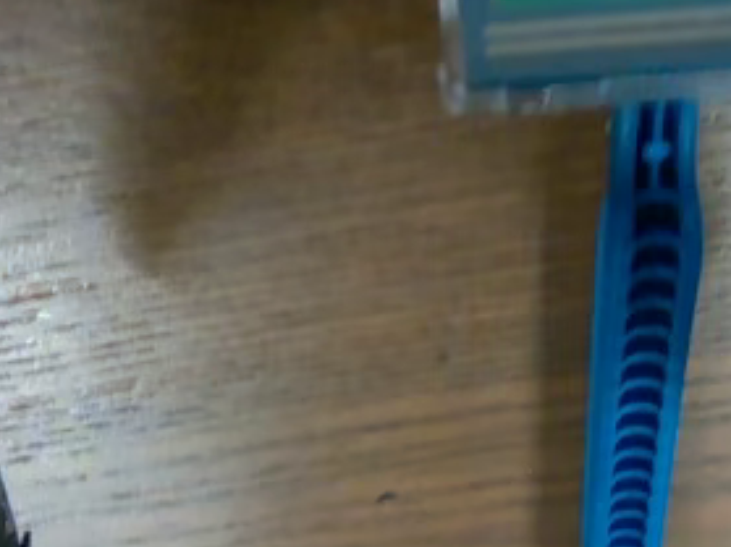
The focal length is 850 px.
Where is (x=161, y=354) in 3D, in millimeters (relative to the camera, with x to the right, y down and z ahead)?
(-27, 11, 118)

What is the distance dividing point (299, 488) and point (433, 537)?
0.080 ft

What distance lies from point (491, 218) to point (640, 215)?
18 millimetres

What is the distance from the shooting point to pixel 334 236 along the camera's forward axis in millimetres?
104

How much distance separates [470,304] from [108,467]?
0.207 feet

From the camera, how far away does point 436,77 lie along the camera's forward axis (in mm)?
89

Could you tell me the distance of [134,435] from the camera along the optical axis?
12.9 cm

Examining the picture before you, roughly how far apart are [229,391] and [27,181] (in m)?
0.040

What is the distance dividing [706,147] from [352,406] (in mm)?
60

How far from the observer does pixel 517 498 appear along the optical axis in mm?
134

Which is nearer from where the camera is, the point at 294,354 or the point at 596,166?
the point at 596,166

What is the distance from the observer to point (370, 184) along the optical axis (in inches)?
3.88

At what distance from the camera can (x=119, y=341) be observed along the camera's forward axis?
0.384 feet

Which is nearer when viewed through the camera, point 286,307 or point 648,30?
point 648,30

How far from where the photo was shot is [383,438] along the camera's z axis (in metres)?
0.127

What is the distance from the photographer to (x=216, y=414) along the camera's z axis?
125 mm

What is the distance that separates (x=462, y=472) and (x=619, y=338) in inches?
1.67

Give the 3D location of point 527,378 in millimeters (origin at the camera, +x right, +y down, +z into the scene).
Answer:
(22, 14, 117)

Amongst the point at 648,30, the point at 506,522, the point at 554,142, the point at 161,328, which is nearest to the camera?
the point at 648,30

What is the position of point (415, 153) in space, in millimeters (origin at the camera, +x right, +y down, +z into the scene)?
(6, -14, 96)

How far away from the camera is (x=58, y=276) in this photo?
0.362 feet

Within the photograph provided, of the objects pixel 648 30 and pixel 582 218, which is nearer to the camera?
pixel 648 30

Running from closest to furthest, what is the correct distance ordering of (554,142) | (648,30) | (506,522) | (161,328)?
(648,30), (554,142), (161,328), (506,522)
